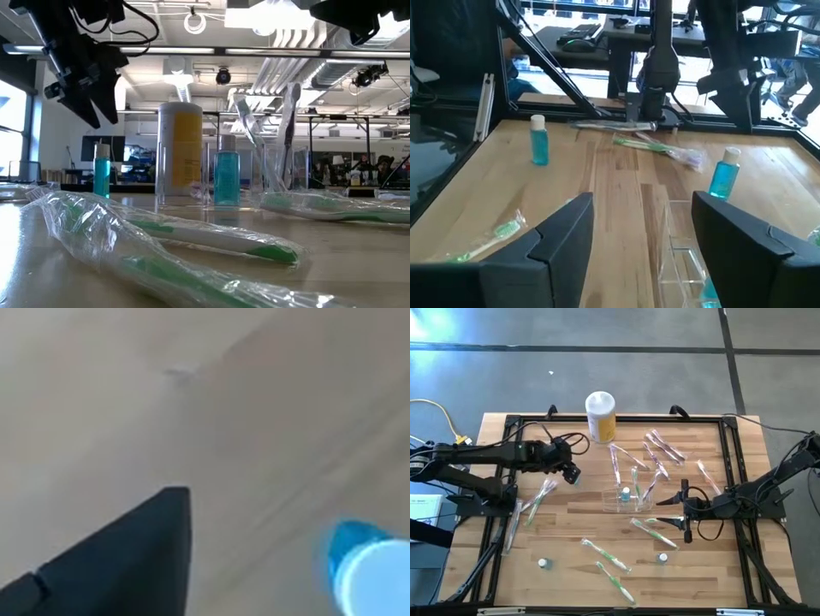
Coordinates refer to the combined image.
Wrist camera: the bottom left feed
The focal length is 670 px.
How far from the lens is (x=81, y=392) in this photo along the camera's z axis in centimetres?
24.7

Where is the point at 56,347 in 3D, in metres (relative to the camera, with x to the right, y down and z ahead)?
(-0.054, -0.042, 0.251)

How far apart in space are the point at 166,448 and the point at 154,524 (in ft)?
0.49

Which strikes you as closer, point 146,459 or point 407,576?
point 407,576

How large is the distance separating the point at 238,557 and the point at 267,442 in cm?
4.2

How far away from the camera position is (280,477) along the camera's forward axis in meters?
0.24

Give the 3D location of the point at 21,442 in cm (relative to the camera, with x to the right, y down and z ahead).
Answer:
(-6.5, -0.7, 24.6)

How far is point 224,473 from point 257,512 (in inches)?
0.71

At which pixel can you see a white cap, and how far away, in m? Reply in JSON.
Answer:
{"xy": [392, 592], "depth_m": 0.141}

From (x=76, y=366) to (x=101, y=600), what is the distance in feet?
0.62

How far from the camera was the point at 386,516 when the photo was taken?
232mm

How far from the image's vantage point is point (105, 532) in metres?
0.09

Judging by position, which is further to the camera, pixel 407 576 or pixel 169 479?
pixel 169 479

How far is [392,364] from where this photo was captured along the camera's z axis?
0.785 feet

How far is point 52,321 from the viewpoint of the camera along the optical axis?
0.828 feet

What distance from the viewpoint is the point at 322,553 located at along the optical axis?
0.761 ft

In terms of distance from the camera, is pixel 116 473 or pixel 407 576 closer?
pixel 407 576

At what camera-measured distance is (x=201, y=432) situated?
242 mm
